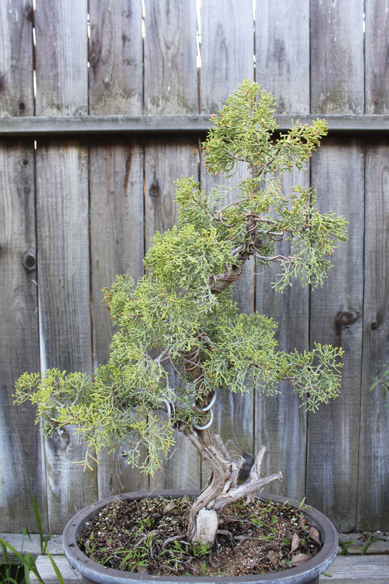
If I'm looking through this camera, how far away is the bonsai tree? Round it.
approx. 32 inches

